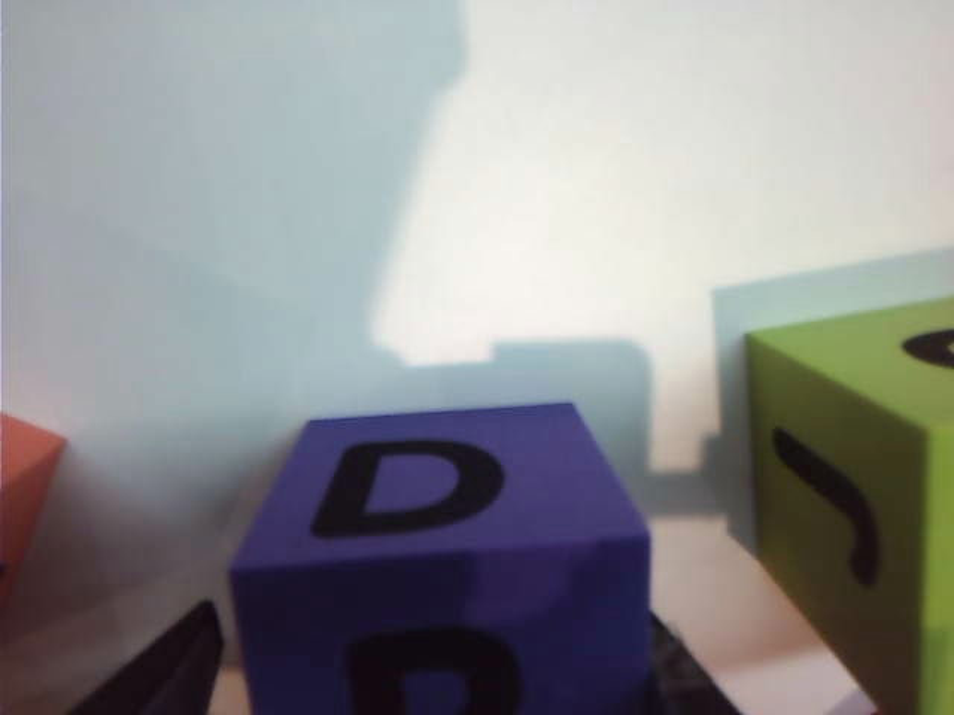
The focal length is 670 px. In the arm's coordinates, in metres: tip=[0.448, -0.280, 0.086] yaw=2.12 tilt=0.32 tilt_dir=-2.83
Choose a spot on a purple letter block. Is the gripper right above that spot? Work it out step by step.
Purple letter block: pixel (434, 522)
Where the gripper would land: (423, 630)
Error right in the image ≈ 0.001 m
Error up in the image ≈ 0.018 m
Image right, in the arm's axes = (cos(yaw), sin(yaw)) = (cos(2.12), sin(2.12)) = (-0.522, 0.853)
Image up, in the arm's axes = (-sin(yaw), cos(yaw)) = (-0.853, -0.522)
Move = error right * image right + error up * image up = 0.001 * (-0.522, 0.853) + 0.018 * (-0.853, -0.522) = (-0.016, -0.009) m
Goal = tip + move = (0.448, -0.280) + (-0.016, -0.009) = (0.432, -0.289) m
Distance to move = sqrt((-0.016)^2 + (-0.009)^2) = 0.018 m
Lined up (within 0.02 m)? 0.018 < 0.02, so yes
